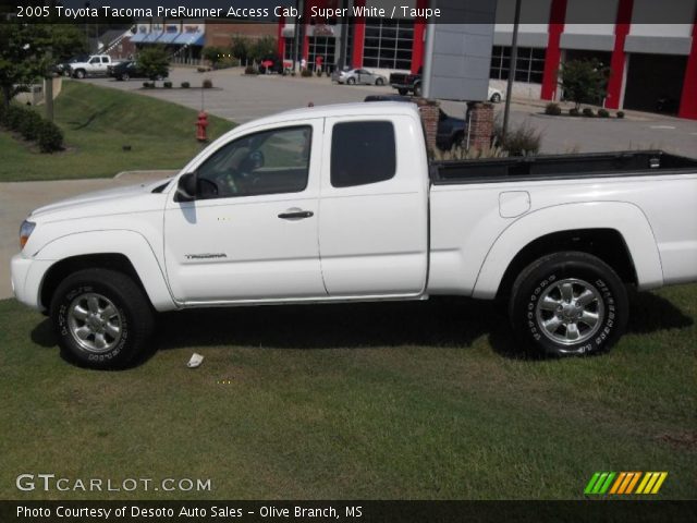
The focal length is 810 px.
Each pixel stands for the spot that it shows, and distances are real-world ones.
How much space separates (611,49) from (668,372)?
45572mm

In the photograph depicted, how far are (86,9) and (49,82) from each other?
48.2ft

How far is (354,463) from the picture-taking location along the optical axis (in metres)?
4.44

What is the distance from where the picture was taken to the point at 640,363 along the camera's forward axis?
5.71 meters

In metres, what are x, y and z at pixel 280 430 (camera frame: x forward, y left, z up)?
(4.88, 0.41, -1.03)

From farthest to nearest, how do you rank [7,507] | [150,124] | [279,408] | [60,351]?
[150,124] → [60,351] → [279,408] → [7,507]

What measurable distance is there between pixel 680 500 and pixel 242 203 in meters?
3.40

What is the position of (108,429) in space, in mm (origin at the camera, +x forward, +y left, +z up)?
(5047, 1505, -1054)

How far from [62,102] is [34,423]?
42467 millimetres

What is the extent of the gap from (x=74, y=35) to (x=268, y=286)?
94.6ft

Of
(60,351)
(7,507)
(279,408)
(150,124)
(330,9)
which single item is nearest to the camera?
(7,507)

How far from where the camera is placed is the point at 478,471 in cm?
426

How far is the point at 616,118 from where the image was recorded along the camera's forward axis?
41562mm

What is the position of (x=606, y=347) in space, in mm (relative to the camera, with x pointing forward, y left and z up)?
(5738, -1835, -609)

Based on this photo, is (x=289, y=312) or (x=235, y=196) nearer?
(x=235, y=196)

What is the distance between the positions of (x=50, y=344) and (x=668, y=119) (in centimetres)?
4131

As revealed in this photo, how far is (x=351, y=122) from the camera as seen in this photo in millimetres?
5852

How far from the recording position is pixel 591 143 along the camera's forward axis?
28828 mm

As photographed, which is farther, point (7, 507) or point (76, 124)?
point (76, 124)

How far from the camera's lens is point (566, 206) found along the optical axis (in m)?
5.59

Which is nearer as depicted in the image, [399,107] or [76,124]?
[399,107]

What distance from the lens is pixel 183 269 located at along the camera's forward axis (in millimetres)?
5863

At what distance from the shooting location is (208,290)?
5895 millimetres
